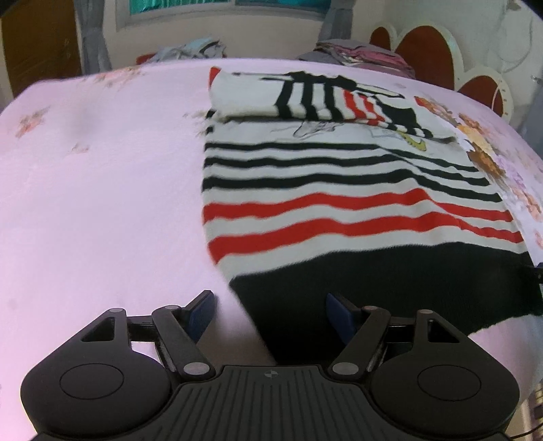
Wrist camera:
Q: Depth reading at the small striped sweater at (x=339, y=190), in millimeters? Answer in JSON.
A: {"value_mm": 231}
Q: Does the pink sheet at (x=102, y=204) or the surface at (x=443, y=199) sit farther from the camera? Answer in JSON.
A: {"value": "surface at (x=443, y=199)"}
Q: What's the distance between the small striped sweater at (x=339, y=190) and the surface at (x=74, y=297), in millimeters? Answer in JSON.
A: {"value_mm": 240}
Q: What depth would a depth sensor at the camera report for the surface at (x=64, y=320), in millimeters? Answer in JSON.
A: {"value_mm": 119}
